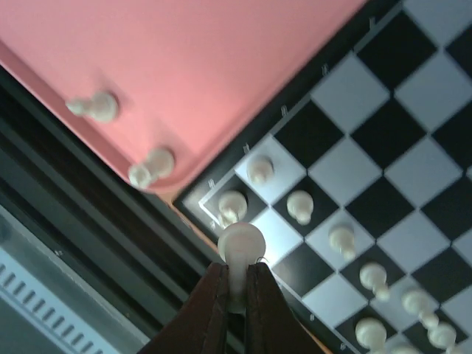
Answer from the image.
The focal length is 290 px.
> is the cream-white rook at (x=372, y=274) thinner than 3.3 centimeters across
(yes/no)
yes
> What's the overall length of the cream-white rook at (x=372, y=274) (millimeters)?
My estimate is 23 millimeters.
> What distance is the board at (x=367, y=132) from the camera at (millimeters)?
Close to 168 millimeters.
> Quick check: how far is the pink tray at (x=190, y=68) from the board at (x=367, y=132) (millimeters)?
My estimate is 115 millimeters.
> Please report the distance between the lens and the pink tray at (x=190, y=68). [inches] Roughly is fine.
Approximately 7 inches.
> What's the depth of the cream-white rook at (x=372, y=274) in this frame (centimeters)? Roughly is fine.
The camera is 18 centimeters from the cream-white rook at (x=372, y=274).
